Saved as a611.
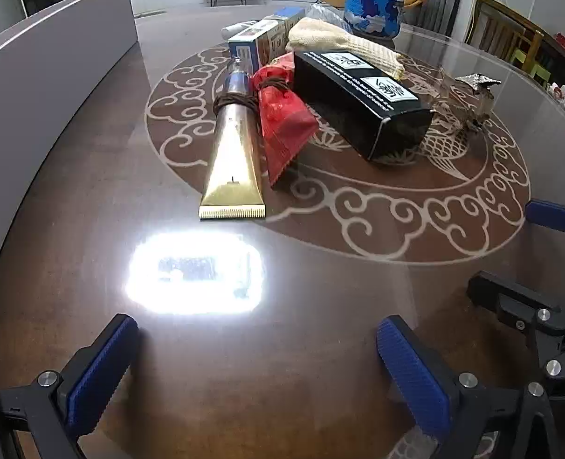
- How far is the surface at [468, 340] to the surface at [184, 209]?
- 16.3 cm
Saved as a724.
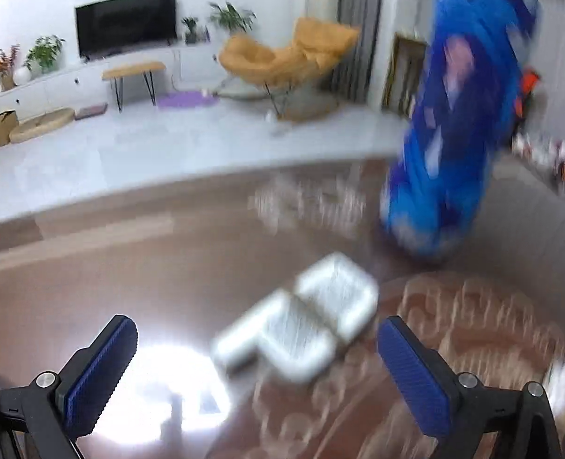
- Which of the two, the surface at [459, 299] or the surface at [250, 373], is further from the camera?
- the surface at [459, 299]
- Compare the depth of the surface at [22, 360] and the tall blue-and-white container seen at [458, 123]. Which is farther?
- the tall blue-and-white container seen at [458, 123]
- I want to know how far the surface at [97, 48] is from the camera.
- 166.3 cm
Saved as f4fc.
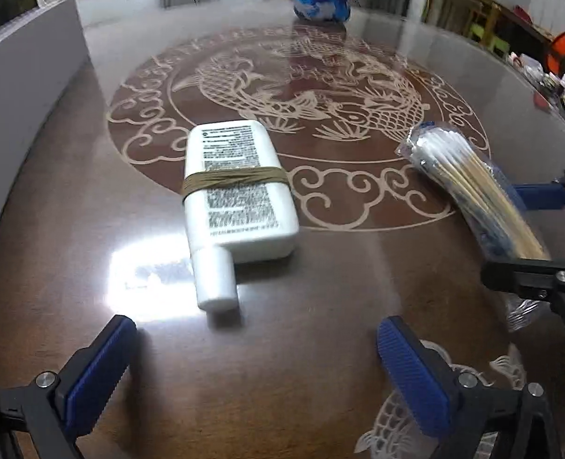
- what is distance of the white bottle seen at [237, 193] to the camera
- 13.4 cm
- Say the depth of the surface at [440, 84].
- 28.0 cm
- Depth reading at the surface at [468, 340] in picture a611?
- 11.5 cm
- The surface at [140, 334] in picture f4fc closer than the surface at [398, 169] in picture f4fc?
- yes
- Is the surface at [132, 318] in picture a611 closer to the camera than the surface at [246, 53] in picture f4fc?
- yes
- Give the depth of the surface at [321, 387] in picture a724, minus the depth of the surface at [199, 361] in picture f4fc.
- 4.0 cm
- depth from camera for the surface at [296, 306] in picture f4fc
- 12.4 cm
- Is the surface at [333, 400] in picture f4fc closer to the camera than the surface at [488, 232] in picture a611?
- yes
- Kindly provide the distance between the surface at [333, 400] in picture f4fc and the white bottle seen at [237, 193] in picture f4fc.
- 10.3 cm
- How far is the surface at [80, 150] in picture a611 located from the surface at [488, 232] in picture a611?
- 29.3 cm
